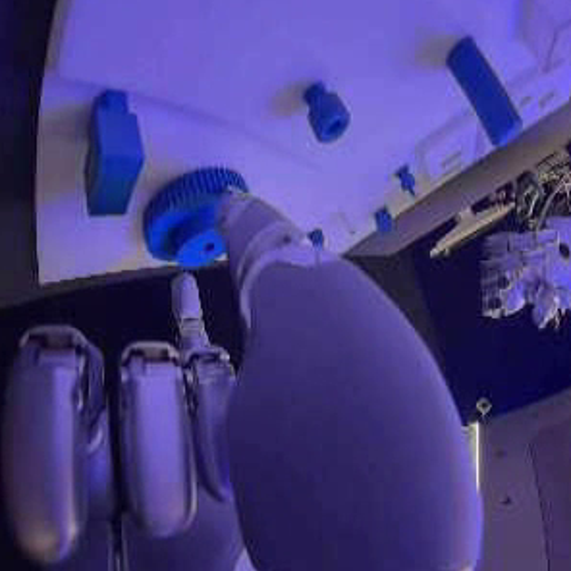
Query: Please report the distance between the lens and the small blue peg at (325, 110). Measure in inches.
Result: The camera is 2.8 inches from the small blue peg at (325, 110).
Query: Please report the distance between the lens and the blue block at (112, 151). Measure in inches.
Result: The camera is 2.1 inches from the blue block at (112, 151).
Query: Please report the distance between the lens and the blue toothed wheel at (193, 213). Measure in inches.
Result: The camera is 4.5 inches from the blue toothed wheel at (193, 213).
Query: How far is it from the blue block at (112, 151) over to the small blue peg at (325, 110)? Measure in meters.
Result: I'd say 0.064 meters.
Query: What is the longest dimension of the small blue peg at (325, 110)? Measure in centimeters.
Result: Around 1.8 centimeters, longest side.
